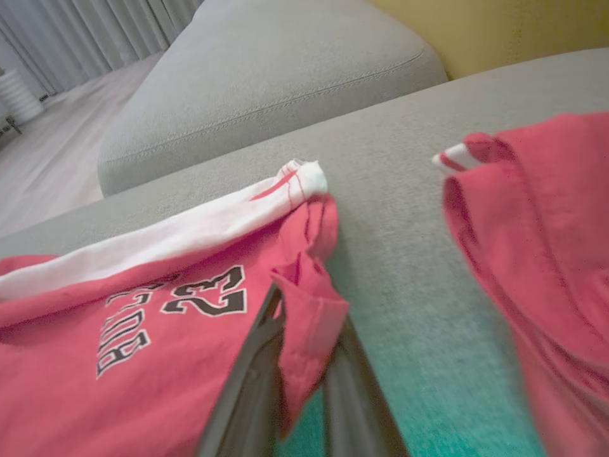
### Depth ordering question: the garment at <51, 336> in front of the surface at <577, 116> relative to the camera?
no

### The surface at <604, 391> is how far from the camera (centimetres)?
I'd estimate 6.5 centimetres.

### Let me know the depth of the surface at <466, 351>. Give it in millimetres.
About 102 millimetres.

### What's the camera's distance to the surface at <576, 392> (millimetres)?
It's roughly 69 millimetres from the lens.

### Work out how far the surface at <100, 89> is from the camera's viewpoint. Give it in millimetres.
Maybe 2583 millimetres.

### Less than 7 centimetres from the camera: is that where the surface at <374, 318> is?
no

